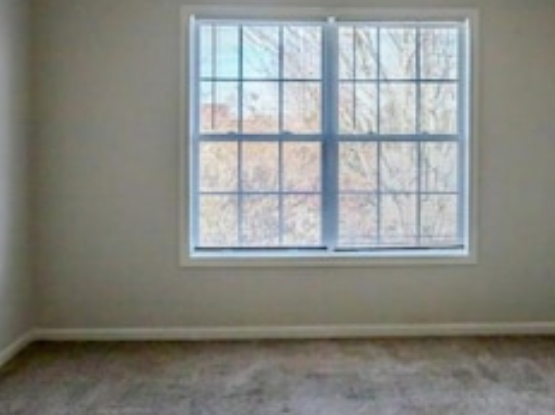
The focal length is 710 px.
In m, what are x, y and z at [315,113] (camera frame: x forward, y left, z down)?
(4.56, -0.26, -0.62)

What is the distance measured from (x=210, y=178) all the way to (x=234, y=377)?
134 cm

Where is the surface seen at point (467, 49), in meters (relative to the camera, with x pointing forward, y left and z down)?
(4.42, -1.24, -1.03)

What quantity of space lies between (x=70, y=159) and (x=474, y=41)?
104 inches

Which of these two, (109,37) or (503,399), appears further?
(109,37)

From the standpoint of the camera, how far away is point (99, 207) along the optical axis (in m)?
4.53

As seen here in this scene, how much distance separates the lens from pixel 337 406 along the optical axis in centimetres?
340

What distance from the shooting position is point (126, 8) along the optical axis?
4.41 meters

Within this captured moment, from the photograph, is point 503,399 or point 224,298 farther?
point 224,298

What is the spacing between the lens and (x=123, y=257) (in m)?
4.56

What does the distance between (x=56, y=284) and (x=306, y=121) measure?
1.87m

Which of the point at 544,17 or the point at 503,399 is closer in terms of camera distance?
the point at 503,399

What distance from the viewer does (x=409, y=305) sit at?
179 inches

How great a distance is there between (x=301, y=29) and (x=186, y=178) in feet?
3.96

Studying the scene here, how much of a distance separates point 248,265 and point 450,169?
1.45m

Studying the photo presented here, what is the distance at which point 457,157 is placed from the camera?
14.9ft

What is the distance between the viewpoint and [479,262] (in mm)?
4492

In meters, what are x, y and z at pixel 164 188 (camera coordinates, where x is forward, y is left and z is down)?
(4.51, 0.69, -0.14)

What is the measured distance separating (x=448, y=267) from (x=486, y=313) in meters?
0.39

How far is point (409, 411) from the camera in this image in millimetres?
3311

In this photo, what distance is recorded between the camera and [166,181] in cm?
450
